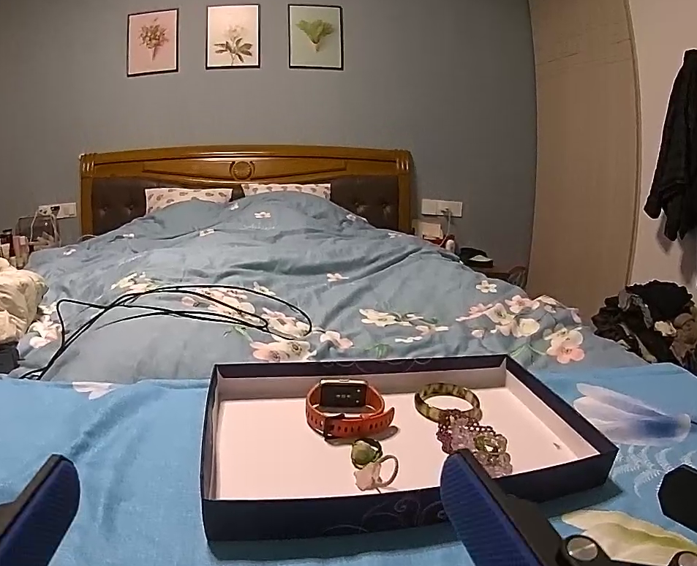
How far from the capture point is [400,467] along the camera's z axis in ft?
1.00

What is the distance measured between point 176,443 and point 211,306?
0.51m

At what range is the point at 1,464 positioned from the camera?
0.23 meters

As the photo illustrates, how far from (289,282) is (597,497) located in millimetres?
986

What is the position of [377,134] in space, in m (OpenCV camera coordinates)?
(0.185, -0.828, 2.427)

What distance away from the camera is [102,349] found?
55.7 centimetres

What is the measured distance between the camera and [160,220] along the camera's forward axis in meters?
1.92

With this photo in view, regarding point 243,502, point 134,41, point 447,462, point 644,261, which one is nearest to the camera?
point 447,462

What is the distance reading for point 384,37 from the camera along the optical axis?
7.551 feet

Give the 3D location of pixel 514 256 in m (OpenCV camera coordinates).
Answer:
(1.063, -0.184, 2.736)

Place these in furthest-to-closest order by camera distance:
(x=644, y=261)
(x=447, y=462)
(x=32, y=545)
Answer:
(x=644, y=261) → (x=447, y=462) → (x=32, y=545)

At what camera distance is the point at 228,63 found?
219.9 cm

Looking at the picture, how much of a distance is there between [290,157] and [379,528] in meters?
2.25

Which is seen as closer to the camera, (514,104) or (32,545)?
(32,545)

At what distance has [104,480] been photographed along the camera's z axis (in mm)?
246

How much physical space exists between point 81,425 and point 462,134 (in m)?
2.57

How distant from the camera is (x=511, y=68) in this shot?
2453 mm

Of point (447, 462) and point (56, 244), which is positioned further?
point (56, 244)

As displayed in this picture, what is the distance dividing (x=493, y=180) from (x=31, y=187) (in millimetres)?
2748

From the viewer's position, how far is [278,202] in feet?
6.70

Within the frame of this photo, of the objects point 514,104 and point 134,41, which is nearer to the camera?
point 134,41

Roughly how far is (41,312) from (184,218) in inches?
44.65

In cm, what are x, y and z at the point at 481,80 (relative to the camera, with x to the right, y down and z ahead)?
(84.2, -121.5, 244.2)
